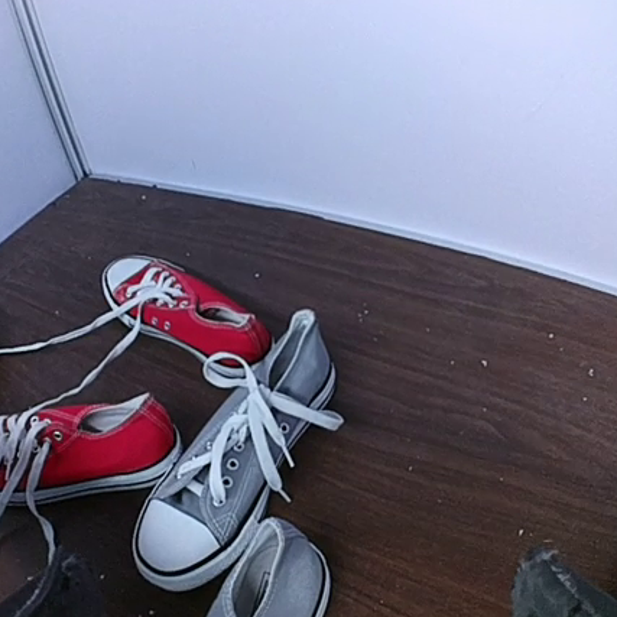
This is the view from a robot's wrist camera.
Shifting the gripper to the camera's left: is that moving closer to the grey shoe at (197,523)?
Answer:
yes
Once the picture is rotated 180 degrees, which would have the smaller top-origin y pixel value, the grey shoe or the red sneaker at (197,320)?
Answer:
the grey shoe
Is the strip of image to the left of the red sneaker narrower than the strip to its right?
Answer:
yes
